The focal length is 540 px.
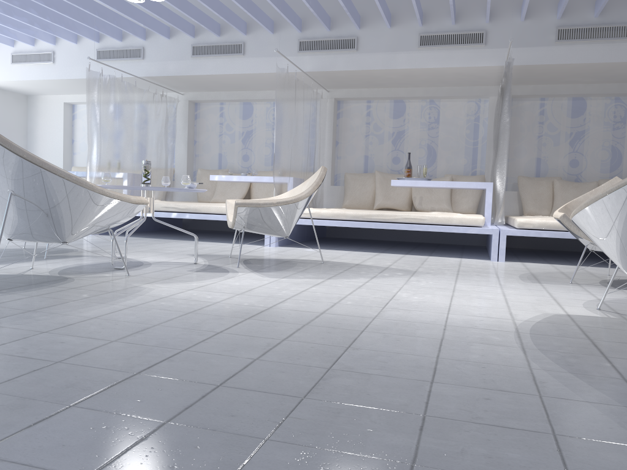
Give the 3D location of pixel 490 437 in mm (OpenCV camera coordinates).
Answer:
(374, 428, 1146)

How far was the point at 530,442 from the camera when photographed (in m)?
1.13

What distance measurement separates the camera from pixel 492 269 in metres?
4.28

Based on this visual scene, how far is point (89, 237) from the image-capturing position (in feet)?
19.3

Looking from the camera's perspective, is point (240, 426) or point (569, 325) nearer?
point (240, 426)

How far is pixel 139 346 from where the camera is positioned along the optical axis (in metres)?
1.73

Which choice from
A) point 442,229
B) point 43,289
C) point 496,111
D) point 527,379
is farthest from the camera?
point 496,111

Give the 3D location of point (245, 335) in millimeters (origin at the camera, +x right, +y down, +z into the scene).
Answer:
(-242, 355, 1928)

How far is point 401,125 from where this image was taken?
7.29 m

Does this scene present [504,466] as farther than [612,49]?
No

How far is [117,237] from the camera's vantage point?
19.5 feet

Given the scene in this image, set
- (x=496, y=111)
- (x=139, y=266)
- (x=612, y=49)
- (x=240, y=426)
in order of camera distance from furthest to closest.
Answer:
(x=496, y=111), (x=612, y=49), (x=139, y=266), (x=240, y=426)

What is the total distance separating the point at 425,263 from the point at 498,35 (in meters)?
2.86

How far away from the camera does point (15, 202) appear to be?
2738mm

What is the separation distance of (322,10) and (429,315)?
14.9 ft

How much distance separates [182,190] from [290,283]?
1.00m

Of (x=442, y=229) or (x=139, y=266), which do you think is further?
(x=442, y=229)

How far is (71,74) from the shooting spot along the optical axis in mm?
7311

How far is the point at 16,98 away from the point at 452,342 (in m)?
8.75

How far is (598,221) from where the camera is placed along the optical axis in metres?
2.29

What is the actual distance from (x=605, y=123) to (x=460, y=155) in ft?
5.68

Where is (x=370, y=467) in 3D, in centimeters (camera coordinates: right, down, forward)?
(10, 43, 100)

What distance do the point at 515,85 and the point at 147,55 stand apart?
4655 millimetres
